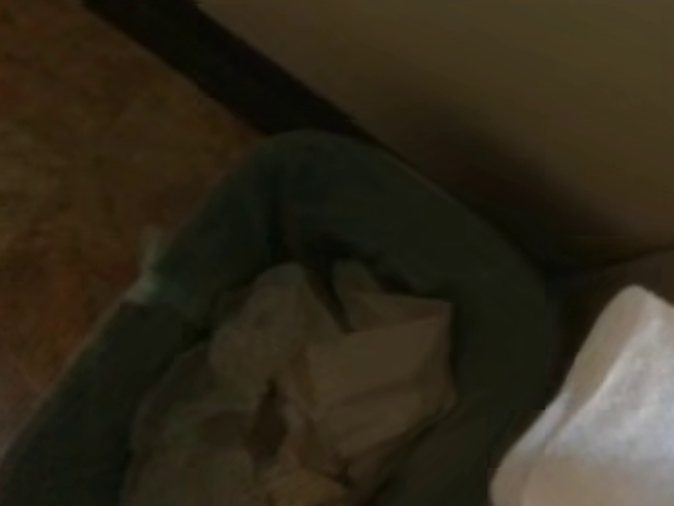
farther from lens, point (209, 106) or point (586, 256)	Point (209, 106)
the trash bin at (482, 298) camera depth	827 mm
true distance point (209, 106) to point (540, 392)	570 mm
depth of point (259, 191)	796 mm
